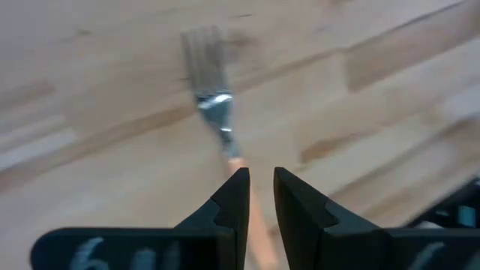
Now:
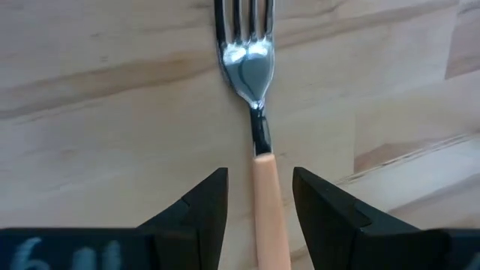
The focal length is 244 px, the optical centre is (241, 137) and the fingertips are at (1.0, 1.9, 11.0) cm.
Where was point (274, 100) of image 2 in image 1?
[236, 125]
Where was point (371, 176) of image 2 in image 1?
[313, 166]
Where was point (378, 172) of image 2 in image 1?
[318, 162]
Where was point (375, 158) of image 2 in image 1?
[313, 152]
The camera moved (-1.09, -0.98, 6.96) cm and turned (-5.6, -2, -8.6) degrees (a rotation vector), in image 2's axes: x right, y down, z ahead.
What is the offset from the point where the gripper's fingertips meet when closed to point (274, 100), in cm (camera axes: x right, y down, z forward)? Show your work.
Match in image 1: (236, 125)
Lens distortion: small
Without the rotation = (236, 125) rotated by (5.6, 2, 8.6) degrees = (248, 101)
Parallax in x = 248 - 274 = -26 px
Pixels from centre = 248 - 241 = 7 px
Depth = (focal length * move right - pixels from centre * move ahead) / parallax = (244 * (-1.09) - 7 * 6.96) / (-26) = (-265.96 - 48.72) / (-26) = -314.68 / (-26) = 12.1 cm
Right of the camera = (x - centre x) * depth / focal length = (274 - 241) * 12.1 / 244 = 1.6 cm
Down from the camera = (y - centre y) * depth / focal length = (100 - 137) * 12.1 / 244 = -1.8 cm
Offset = (right, down, depth) - fingertips = (1.6, -1.8, 12.1) - (1.0, 1.9, 11.0) = (0.6, -3.7, 1.1) cm
Between the fingers? no
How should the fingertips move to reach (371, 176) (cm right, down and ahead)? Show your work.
Match in image 1: (313, 166)
Lens distortion: small
Without the rotation = (313, 166) rotated by (5.6, 2, 8.6) degrees = (318, 153)
Parallax in x = 318 - 371 = -53 px
Pixels from centre = 318 - 241 = 77 px
Depth = (focal length * move right - pixels from centre * move ahead) / parallax = (244 * (-1.09) - 77 * 6.96) / (-53) = (-265.96 - 535.92) / (-53) = -801.88 / (-53) = 15.1 cm
Right of the camera = (x - centre x) * depth / focal length = (371 - 241) * 15.1 / 244 = 8.0 cm
Down from the camera = (y - centre y) * depth / focal length = (176 - 137) * 15.1 / 244 = 2.4 cm
Offset = (right, down, depth) - fingertips = (8.0, 2.4, 15.1) - (1.0, 1.9, 11.0) = (7.0, 0.5, 4.1) cm
Between the fingers? no
